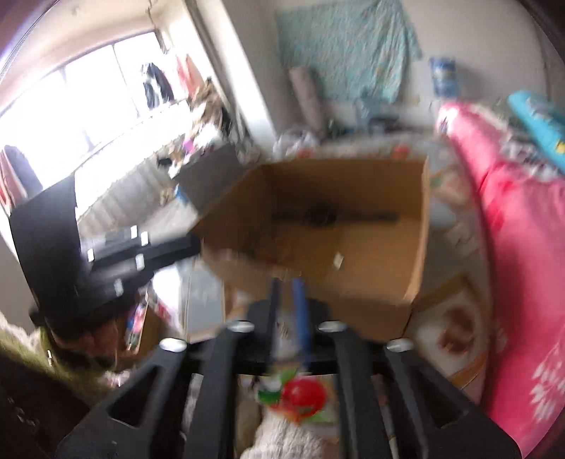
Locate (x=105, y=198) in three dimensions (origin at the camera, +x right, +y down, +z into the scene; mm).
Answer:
(-2044, -382, 1749)

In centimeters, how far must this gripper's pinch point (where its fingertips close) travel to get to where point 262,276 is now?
8.4

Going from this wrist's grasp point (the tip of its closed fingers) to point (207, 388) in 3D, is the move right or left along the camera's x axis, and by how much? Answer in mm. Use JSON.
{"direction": "left", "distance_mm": 24}

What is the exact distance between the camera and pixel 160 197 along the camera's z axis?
7.450ft

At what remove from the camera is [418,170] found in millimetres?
242

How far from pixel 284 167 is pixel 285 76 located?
2.102 metres

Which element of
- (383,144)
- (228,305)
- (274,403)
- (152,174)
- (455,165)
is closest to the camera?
(274,403)

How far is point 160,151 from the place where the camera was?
216.1 cm

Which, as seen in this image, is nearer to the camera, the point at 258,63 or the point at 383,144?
the point at 383,144

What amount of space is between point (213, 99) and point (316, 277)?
2.209 m

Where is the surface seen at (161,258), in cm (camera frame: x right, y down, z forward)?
(-10.4, 2.1, 15.5)

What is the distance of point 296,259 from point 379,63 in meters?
2.069

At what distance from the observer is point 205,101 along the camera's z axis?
5.883 ft

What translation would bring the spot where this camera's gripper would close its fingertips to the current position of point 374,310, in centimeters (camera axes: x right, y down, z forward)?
(6.5, 2.4, 2.3)

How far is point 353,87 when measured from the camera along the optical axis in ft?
5.531

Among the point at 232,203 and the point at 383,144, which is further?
the point at 383,144

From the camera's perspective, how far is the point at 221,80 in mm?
1590

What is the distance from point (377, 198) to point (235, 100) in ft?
6.521

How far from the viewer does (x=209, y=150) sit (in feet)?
5.141

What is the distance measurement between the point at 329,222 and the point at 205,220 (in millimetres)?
199

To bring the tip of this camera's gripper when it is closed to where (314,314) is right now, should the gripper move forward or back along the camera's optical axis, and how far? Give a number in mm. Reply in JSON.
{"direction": "back", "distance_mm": 38}

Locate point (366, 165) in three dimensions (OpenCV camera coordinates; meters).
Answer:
(0.111, -0.096, 0.286)

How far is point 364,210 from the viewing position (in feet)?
1.133

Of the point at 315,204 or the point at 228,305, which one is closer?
the point at 228,305

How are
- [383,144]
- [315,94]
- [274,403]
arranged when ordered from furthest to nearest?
1. [315,94]
2. [383,144]
3. [274,403]

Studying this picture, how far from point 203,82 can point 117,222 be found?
192.0cm

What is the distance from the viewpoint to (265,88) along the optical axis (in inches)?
64.93
